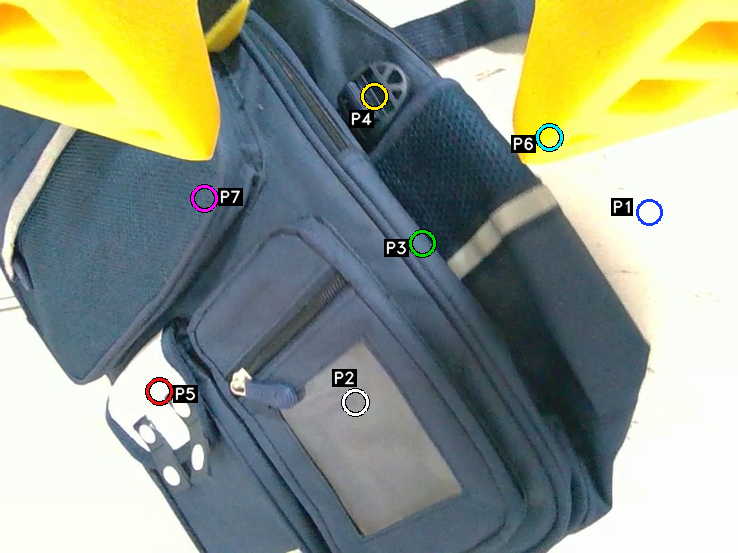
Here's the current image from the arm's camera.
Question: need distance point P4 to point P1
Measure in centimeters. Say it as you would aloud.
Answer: Fourteen centimetres.

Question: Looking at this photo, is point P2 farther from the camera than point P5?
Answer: No.

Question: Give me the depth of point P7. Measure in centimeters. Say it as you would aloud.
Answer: Twenty centimetres.

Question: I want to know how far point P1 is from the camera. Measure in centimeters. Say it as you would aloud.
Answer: Twenty centimetres.

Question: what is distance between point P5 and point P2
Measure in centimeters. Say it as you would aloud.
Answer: Fourteen centimetres.

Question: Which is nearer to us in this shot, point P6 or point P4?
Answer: Point P6.

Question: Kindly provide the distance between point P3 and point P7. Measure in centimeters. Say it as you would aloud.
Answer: Ten centimetres.

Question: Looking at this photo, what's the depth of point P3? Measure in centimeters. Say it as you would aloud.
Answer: Nineteen centimetres.

